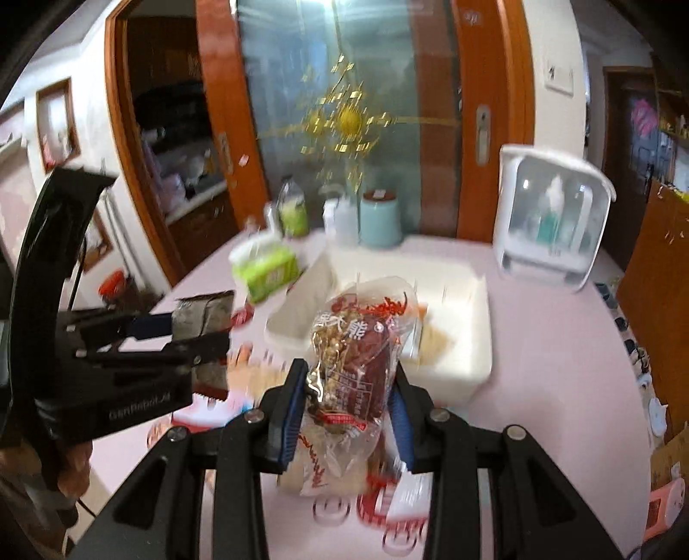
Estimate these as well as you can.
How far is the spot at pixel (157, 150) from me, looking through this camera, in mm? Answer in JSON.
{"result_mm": 1364}
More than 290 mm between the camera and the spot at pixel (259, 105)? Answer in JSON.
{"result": true}
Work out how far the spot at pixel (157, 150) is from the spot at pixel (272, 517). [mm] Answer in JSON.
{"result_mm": 2202}
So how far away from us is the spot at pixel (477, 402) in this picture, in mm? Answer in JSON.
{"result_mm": 329}
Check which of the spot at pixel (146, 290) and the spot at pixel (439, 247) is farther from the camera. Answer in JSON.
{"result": "spot at pixel (146, 290)"}
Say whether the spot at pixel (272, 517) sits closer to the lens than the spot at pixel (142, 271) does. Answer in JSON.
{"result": true}
